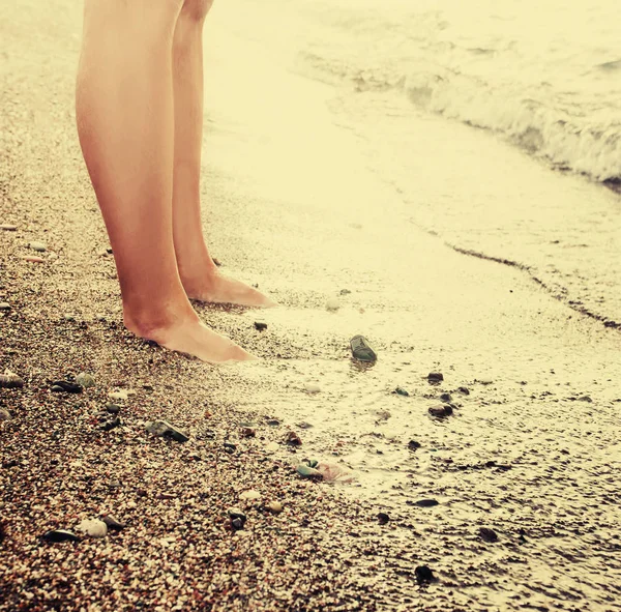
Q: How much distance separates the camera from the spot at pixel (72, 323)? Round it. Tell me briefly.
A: Roughly 1.7 m from the viewpoint.
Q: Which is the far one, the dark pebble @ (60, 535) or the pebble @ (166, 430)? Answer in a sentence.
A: I'd go with the pebble.
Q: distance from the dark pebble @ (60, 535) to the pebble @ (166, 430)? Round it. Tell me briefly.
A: About 0.3 m, straight-line.
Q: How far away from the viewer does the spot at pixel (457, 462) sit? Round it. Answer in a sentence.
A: The camera is 1.5 m from the spot at pixel (457, 462).
